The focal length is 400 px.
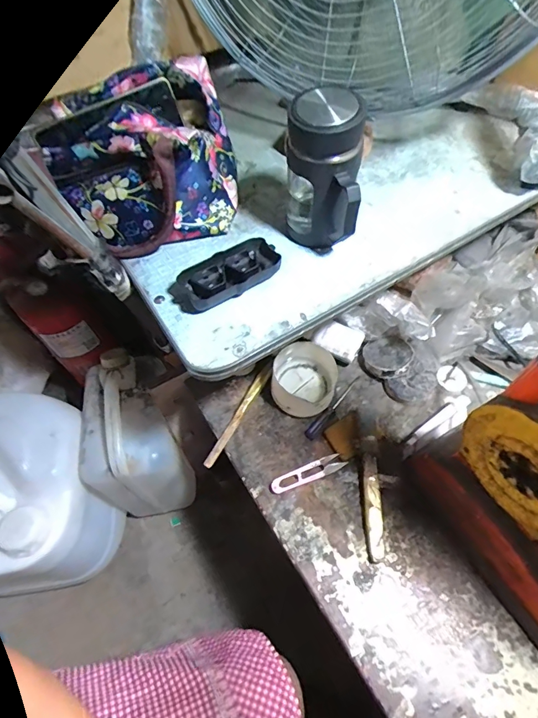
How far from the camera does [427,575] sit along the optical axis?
46.5 centimetres

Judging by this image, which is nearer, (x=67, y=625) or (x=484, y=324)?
(x=484, y=324)

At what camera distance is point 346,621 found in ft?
1.449

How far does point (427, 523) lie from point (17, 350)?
37.17 inches

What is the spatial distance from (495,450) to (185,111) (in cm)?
51.7

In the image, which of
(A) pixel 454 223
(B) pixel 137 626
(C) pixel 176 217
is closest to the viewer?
(C) pixel 176 217

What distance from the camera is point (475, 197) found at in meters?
0.522

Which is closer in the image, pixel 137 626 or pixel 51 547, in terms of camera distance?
pixel 51 547

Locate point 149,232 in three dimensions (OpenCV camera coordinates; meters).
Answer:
(-0.139, -0.146, 0.467)

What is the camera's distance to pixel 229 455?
54.4 centimetres

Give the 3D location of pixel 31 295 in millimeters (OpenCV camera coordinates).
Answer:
(-414, -112, 701)

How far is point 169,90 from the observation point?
1.596 ft

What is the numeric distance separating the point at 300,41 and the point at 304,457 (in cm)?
63.0

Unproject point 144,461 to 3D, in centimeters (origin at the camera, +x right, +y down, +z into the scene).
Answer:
(-20.1, 16.5, 64.9)

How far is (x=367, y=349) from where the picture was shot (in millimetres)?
611

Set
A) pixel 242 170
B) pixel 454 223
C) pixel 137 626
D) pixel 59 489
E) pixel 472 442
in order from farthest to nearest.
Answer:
pixel 137 626 → pixel 59 489 → pixel 242 170 → pixel 454 223 → pixel 472 442

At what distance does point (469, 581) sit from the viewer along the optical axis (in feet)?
1.509

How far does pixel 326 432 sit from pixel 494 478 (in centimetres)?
21.2

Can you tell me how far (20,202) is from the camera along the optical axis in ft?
1.145

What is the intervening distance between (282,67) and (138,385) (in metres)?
0.573

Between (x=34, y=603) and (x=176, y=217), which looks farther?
(x=34, y=603)

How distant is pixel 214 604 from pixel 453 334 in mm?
668

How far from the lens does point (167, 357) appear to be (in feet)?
1.846
